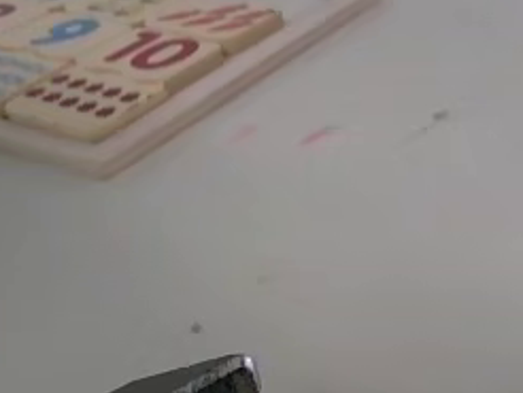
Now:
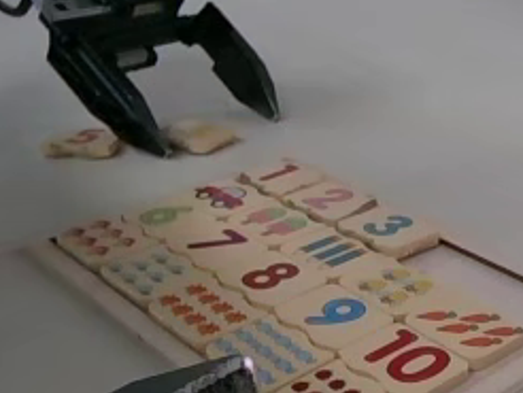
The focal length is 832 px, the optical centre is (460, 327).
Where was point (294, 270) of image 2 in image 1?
[10, 8]
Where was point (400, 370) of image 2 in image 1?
[146, 61]
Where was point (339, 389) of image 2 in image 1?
[79, 87]
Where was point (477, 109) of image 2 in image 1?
out of view
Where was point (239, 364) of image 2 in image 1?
on the gripper
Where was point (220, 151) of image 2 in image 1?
out of view
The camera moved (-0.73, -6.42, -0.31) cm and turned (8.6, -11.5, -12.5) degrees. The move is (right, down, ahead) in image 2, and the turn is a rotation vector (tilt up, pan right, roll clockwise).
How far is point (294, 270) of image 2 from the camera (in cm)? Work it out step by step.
In image 1: (10, 8)
Lens distortion: too large to triangulate
Depth by eye ≈ 30.8 cm
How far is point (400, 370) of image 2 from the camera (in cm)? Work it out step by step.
In image 1: (146, 61)
Lens distortion: small
Corrected for the turn = (146, 61) rotated by (-8.6, 11.5, 12.5) degrees = (378, 163)
Parallax in y = 163 − 370 = -207 px
Pixels from centre = 163 − 327 = -164 px
Depth = (focal length × move down − pixels from centre × move ahead) / parallax = (832 × (-6.42) − (-164) × (-0.31)) / (-207) = (-5341.44 − 50.84) / (-207) = -5392.28 / (-207) = 26.0 cm
